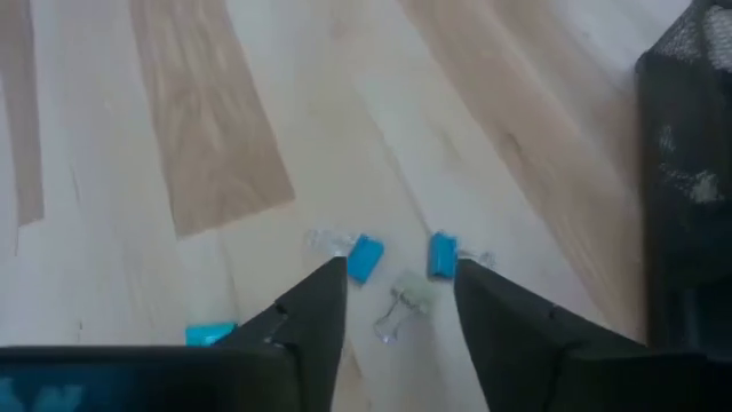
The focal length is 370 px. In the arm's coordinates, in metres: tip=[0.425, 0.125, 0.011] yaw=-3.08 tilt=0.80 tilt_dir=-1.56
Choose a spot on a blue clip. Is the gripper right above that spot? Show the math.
Blue clip: pixel (367, 252)
Going straight down, the gripper lands at: (393, 291)
Error right in the image ≈ -0.009 m
Error up in the image ≈ 0.014 m
Image right, in the arm's axes = (cos(yaw), sin(yaw)) = (cos(-3.08), sin(-3.08)) = (-0.998, -0.062)
Image up, in the arm's axes = (-sin(yaw), cos(yaw)) = (0.062, -0.998)
Move = error right · image right + error up · image up = -0.009 · (-0.998, -0.062) + 0.014 · (0.062, -0.998) = (0.010, -0.013) m
Target = tip + move = (0.425, 0.125) + (0.010, -0.013) = (0.435, 0.112) m
Length of the move = √(0.010² + (-0.013)²) = 0.016 m
Lined up (within 0.02 m)? 0.016 < 0.02, so yes
